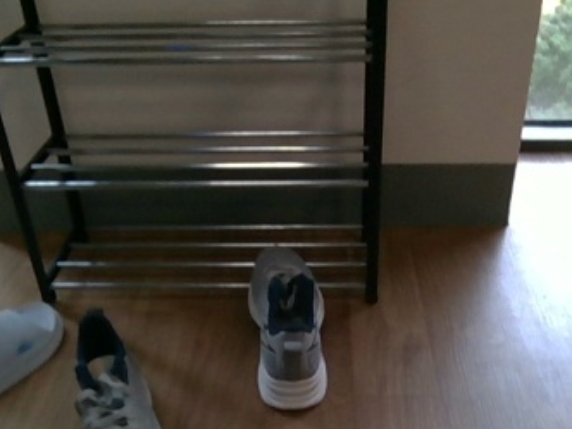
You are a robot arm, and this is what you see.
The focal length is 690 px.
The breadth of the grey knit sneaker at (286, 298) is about 7.4 cm.
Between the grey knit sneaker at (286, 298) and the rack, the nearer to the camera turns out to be the grey knit sneaker.
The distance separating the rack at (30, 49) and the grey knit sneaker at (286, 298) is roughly 58.2 cm.
